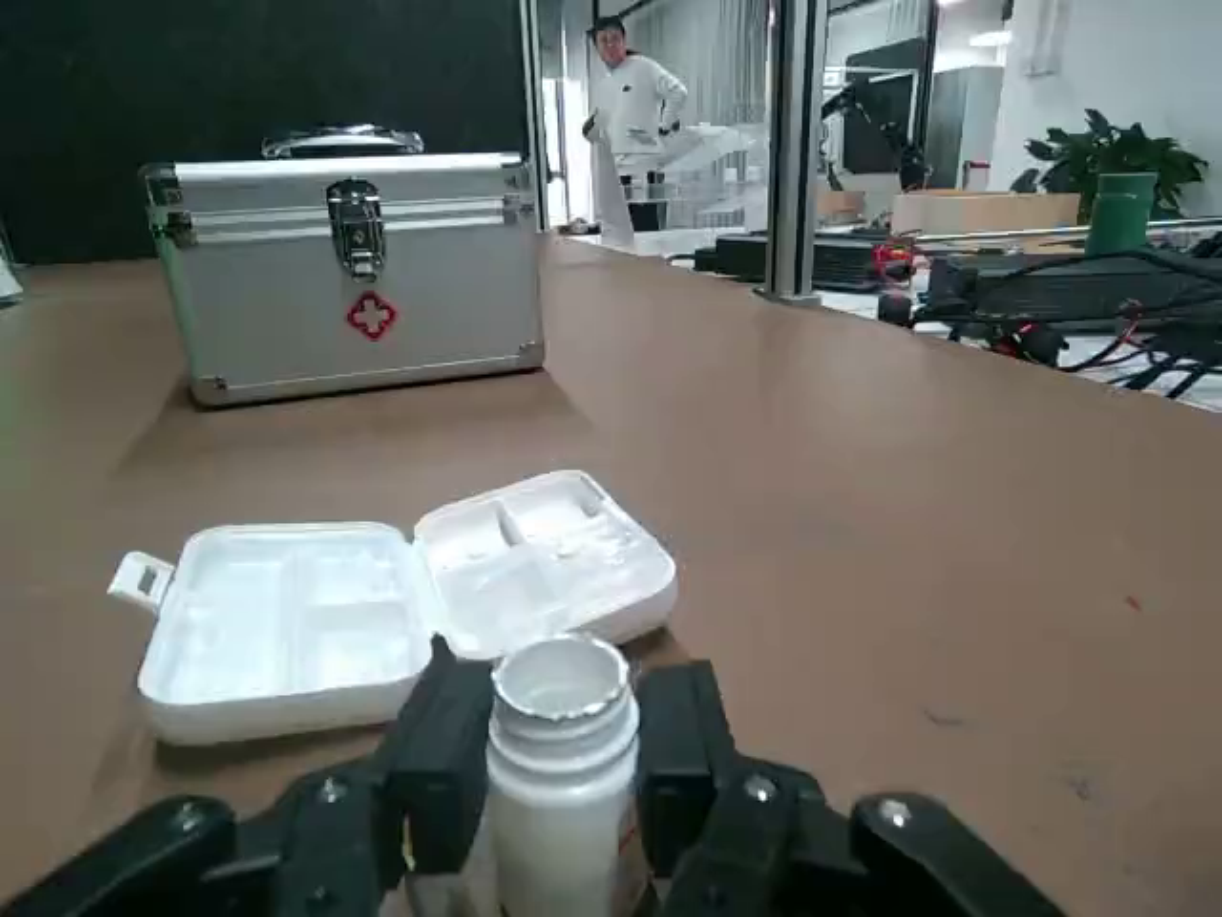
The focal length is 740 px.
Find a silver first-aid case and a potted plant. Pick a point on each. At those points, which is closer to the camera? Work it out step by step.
Silver first-aid case: pixel (346, 268), depth: about 49.7 cm
Potted plant: pixel (1117, 182), depth: about 82.7 cm
Comparison: 49.7 < 82.7
Closer to the camera: silver first-aid case
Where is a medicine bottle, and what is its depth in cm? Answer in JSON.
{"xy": [558, 767], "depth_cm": 11.9}
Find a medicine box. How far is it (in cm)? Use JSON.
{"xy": [403, 602], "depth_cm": 24.6}
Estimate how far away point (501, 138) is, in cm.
171.5
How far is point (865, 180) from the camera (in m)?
5.134
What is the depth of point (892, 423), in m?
0.436
